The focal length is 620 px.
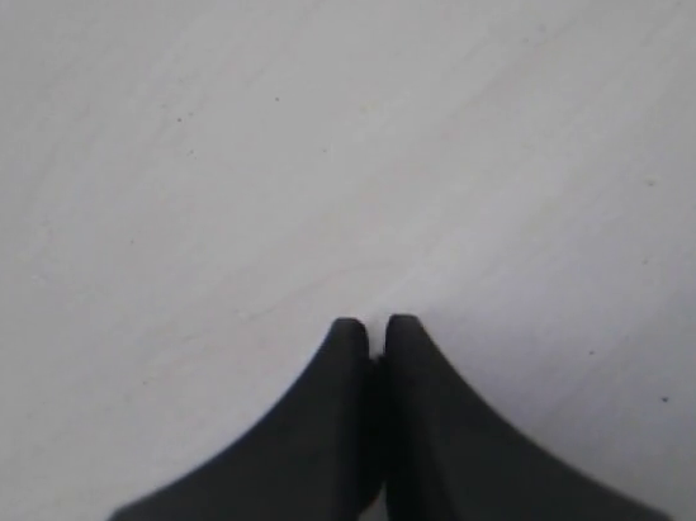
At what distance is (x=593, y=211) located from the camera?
0.128m

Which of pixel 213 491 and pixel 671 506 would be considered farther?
pixel 671 506

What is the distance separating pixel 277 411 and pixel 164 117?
94 millimetres

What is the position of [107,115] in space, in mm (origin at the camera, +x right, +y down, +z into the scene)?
(-60, -36, 155)

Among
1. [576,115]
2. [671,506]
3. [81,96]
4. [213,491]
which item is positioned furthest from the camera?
[81,96]

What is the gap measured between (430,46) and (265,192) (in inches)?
2.02

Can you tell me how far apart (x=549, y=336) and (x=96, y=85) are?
0.406 feet

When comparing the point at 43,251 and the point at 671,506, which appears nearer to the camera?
the point at 671,506

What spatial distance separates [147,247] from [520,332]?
0.275 feet

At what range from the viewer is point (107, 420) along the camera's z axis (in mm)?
135

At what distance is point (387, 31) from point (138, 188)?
0.070 m

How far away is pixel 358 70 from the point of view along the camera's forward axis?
0.475 ft

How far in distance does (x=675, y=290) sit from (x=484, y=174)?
43mm

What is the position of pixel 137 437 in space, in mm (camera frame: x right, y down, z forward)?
(-43, 36, 132)

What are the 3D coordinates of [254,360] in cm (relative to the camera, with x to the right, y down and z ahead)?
(-1.9, 2.1, 13.2)

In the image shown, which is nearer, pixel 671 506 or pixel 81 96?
pixel 671 506

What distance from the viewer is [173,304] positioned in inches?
5.47

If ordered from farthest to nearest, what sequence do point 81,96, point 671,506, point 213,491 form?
point 81,96, point 671,506, point 213,491

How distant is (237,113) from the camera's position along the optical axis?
0.147 m

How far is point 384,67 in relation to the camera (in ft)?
0.472

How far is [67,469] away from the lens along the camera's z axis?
0.438 feet

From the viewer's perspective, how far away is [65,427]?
136 mm

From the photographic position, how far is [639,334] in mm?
121
